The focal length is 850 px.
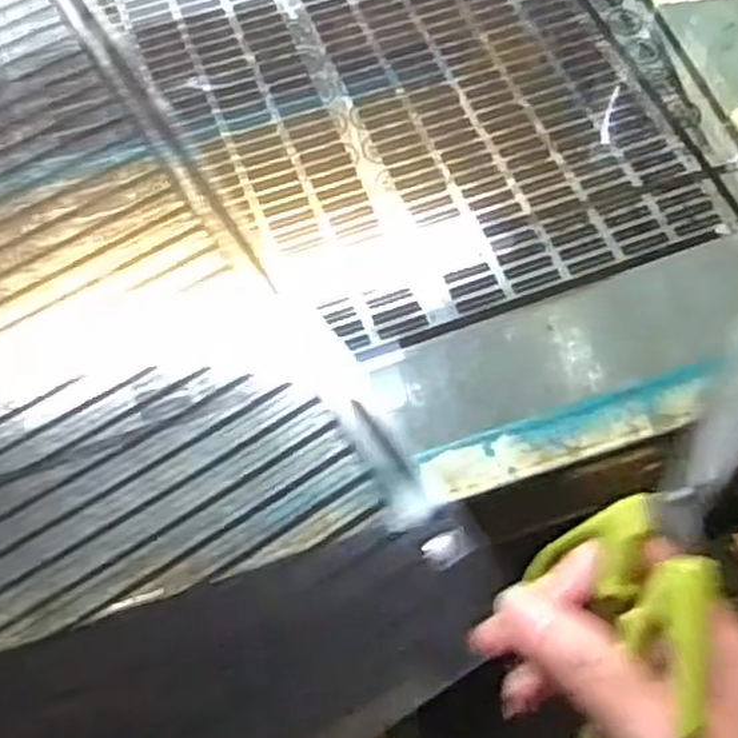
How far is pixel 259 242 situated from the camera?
1.215 feet

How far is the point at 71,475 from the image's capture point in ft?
1.080

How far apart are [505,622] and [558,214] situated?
183 mm

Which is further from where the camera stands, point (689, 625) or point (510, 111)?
point (510, 111)

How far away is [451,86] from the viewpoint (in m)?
0.414

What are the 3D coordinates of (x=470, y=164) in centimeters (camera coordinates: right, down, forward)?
(4.6, -9.6, 39.5)

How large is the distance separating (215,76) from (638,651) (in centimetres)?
31.0

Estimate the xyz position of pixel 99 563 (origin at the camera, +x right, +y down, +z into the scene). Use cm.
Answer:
(-10.2, 7.3, 31.6)

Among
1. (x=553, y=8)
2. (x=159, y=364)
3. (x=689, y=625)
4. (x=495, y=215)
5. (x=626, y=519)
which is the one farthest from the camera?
(x=553, y=8)

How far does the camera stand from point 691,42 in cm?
69.5

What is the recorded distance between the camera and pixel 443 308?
0.364 m

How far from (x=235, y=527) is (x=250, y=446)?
3.1cm

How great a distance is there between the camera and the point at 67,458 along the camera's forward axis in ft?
1.086

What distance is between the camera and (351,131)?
1.310 feet

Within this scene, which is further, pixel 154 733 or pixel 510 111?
pixel 154 733

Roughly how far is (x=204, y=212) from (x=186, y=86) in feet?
0.253

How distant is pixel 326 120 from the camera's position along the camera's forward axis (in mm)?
401

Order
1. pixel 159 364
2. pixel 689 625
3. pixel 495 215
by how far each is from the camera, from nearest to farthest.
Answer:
pixel 689 625
pixel 159 364
pixel 495 215

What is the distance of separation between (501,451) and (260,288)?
4.71 inches

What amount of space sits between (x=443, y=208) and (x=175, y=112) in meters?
0.138

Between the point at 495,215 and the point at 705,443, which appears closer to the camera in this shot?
the point at 705,443

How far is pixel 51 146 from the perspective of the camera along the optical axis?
1.270 ft

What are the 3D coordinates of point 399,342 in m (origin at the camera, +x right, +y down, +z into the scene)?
(0.012, -0.012, 0.361)
